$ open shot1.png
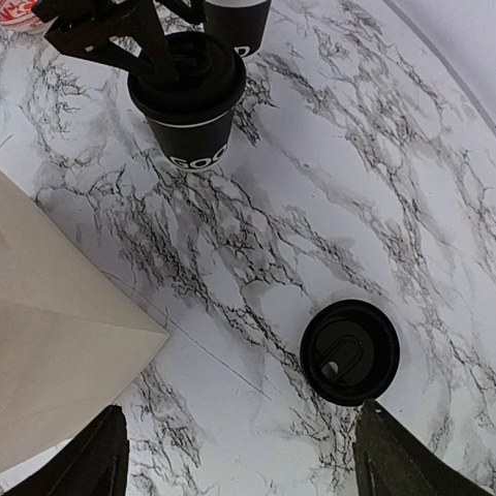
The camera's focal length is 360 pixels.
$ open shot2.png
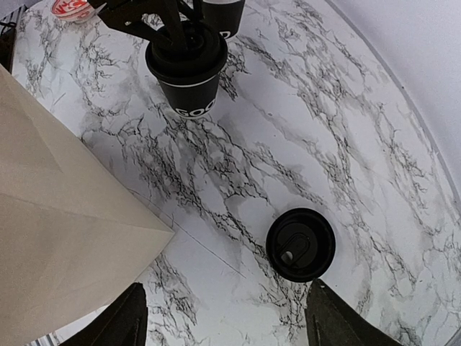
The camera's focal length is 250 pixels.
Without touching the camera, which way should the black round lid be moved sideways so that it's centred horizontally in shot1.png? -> left
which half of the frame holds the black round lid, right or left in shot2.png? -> right
